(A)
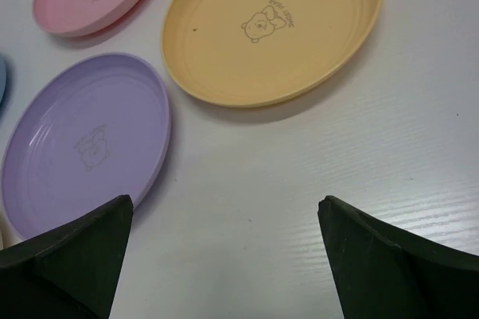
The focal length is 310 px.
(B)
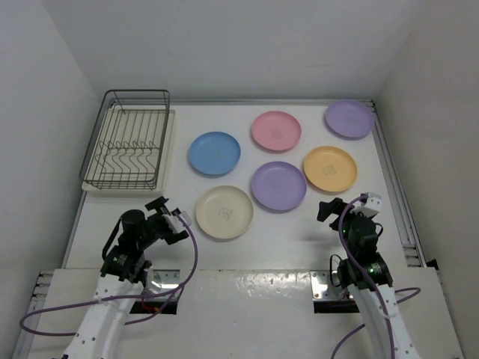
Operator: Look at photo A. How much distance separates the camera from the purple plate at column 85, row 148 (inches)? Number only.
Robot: 12.6
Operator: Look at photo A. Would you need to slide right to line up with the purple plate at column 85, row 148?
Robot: No.
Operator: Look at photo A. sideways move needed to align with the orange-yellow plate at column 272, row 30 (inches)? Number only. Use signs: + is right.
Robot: +1.7
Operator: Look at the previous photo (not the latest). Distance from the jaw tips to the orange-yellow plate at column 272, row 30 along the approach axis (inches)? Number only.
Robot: 7.7
